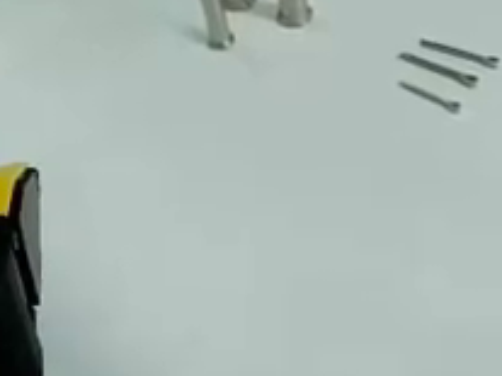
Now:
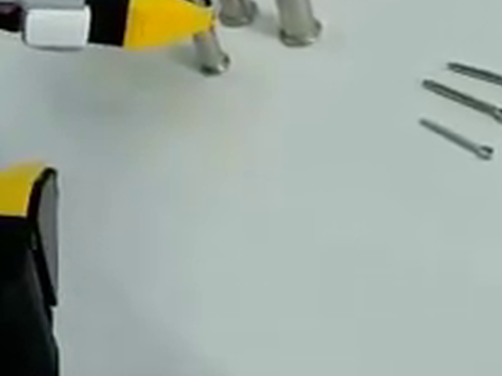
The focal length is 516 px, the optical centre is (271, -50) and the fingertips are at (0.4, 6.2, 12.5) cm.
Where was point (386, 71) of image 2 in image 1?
[371, 48]
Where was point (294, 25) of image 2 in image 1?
[291, 9]
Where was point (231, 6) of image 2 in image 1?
out of view
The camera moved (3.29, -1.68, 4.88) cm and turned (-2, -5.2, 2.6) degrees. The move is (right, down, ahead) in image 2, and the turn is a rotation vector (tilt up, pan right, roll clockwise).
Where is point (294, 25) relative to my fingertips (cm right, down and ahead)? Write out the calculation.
In image 1: (291, 9)
Lens distortion: small
With the camera's turn undone = (291, 9) rotated by (2, 5.2, -2.6) degrees = (340, -11)
Parallax in x = 340 - 294 = 46 px
Pixels from centre = 340 - 271 = 69 px
Depth = (focal length · move right - pixels from centre · move ahead) / parallax = (516 · 3.29 - 69 · 4.88) / 46 = (1697.64 - 336.72) / 46 = 1360.92 / 46 = 29.6 cm
Right of the camera = (x - centre x) · depth / focal length = (294 - 271) · 29.6 / 516 = 1.3 cm
Down from the camera = (y - centre y) · depth / focal length = (25 - (-50)) · 29.6 / 516 = 4.3 cm
From the fingertips = (right, down, depth) - fingertips = (1.3, 4.3, 29.6) - (0.4, 6.2, 12.5) = (0.9, -1.9, 17.1) cm
Would closing now pinch that exact spot? no
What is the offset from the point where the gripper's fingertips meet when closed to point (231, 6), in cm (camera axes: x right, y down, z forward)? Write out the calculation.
In image 1: out of view, so can't triangulate
Depth by eye ≈ 32.5 cm
Right of the camera = (x - centre x) · depth / focal length = (231 - 271) · 32.5 / 516 = -2.5 cm
Down from the camera = (y - centre y) · depth / focal length = (6 - (-50)) · 32.5 / 516 = 3.5 cm
From the fingertips = (right, down, depth) - fingertips = (-2.5, 3.5, 32.5) - (0.4, 6.2, 12.5) = (-2.9, -2.7, 20.0) cm
Would closing now pinch that exact spot? no
